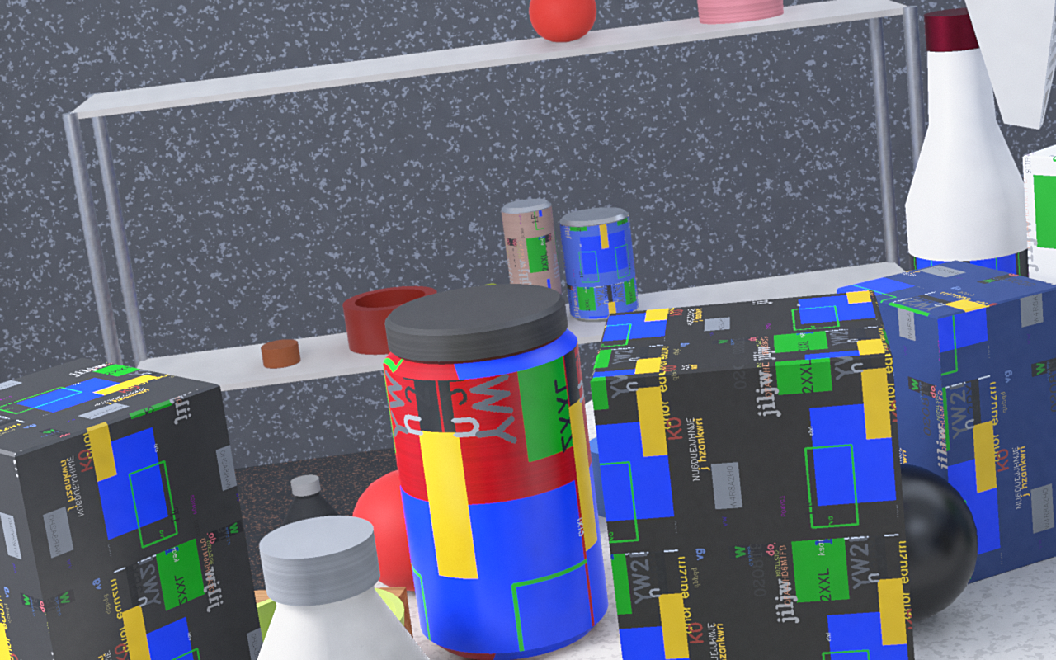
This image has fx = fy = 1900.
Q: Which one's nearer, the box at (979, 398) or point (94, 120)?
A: the box at (979, 398)
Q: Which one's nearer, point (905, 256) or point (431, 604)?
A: point (431, 604)
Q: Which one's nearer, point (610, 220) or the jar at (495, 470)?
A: the jar at (495, 470)
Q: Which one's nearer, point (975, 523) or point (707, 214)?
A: point (975, 523)
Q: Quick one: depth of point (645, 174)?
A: 356 cm
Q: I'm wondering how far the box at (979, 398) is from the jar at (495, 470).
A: 21 cm
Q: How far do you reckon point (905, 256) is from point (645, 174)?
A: 53 cm
